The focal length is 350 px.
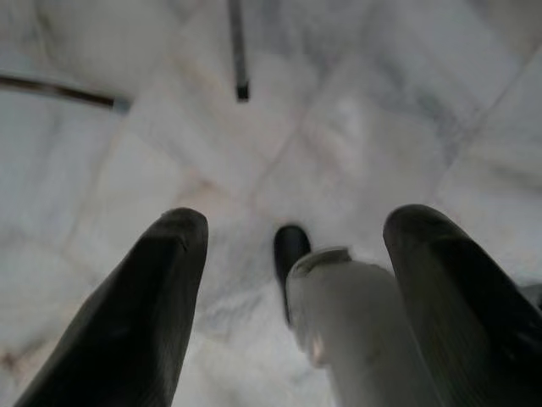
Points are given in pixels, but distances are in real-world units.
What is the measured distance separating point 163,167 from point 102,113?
15.0cm

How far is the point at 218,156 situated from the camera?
2.063ft

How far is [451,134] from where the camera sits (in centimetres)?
63.3

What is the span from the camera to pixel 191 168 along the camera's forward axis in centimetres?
62.9

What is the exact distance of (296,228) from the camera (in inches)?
24.73

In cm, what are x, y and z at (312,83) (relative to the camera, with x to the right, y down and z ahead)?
(7.2, -21.5, 62.6)

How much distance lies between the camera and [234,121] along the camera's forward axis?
62.7 cm

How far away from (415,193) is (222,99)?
396 millimetres

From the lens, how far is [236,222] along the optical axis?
0.631 meters

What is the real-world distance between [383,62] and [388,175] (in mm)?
208

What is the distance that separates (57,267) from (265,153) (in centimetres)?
44.2

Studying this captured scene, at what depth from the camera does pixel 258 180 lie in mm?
630

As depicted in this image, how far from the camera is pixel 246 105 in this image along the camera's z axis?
626mm

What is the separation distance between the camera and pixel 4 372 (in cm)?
64.3

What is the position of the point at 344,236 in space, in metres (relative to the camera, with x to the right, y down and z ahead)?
(0.131, 0.064, 0.635)

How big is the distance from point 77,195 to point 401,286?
0.668 meters

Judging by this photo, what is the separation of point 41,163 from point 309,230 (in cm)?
51.0

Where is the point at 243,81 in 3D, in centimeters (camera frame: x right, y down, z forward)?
(-5.3, -21.2, 60.8)
